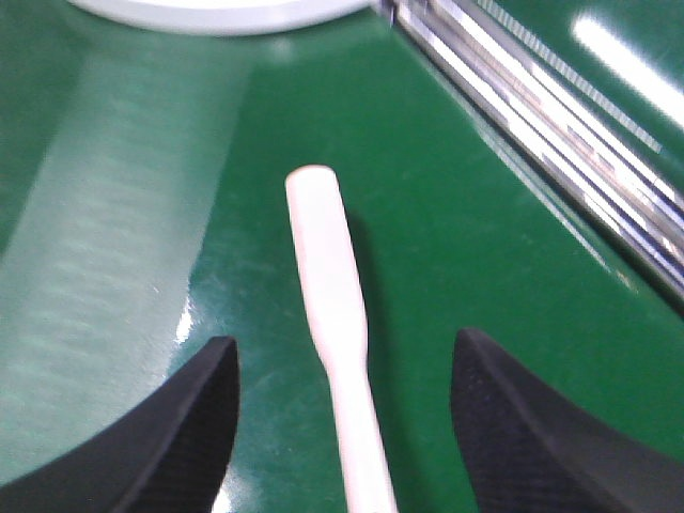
For point (271,406) versus point (183,471), closer to the camera is point (183,471).
Point (105,95) appears at a camera distance of 50.5cm.
The distance between the camera and point (537,165) comes out to 46.6cm.
